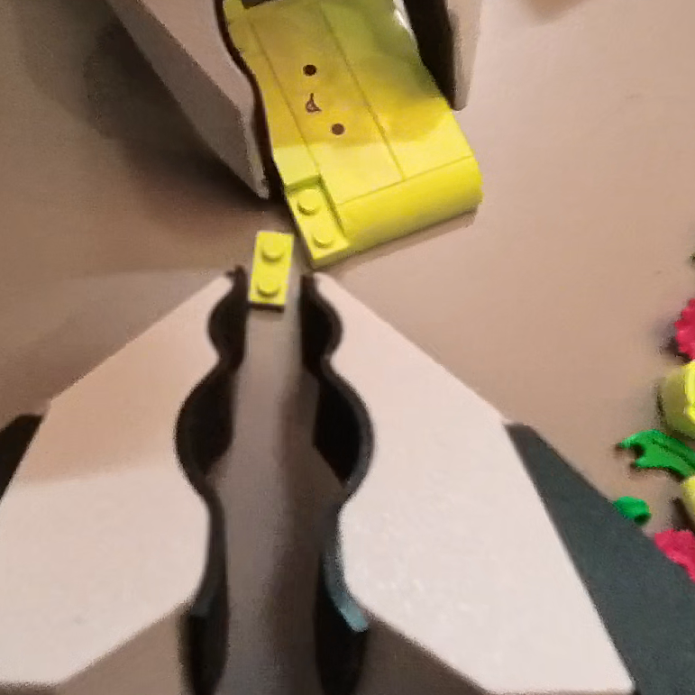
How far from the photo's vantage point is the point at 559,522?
83mm

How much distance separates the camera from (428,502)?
8.4 centimetres

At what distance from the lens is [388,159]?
156mm

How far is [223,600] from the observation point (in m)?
0.076
